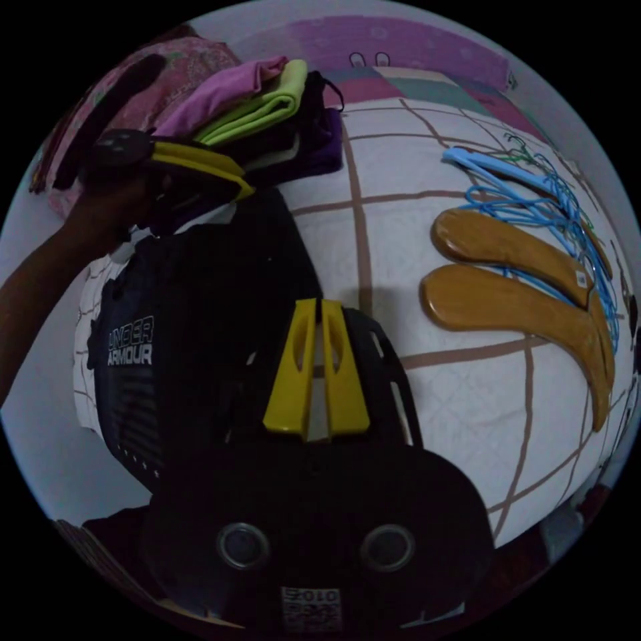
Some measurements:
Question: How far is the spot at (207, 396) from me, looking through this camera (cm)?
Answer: About 25.6cm.

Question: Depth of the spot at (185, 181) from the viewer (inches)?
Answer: About 10.0in.

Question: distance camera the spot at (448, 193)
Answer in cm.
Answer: About 22.4cm.

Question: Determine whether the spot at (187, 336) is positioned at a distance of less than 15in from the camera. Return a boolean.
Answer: True

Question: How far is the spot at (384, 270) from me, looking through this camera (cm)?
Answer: About 23.1cm.

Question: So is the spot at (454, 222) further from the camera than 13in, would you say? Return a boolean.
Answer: False

